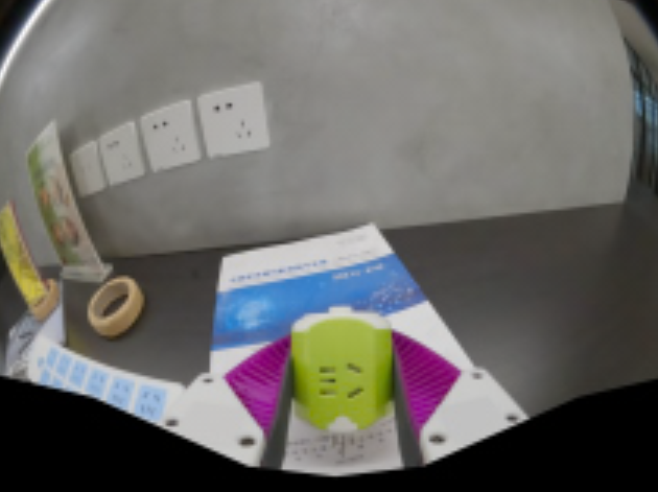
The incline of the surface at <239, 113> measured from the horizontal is 89 degrees.
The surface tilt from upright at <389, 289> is 89 degrees.
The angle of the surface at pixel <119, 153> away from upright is 1 degree.
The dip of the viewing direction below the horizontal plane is 35 degrees.
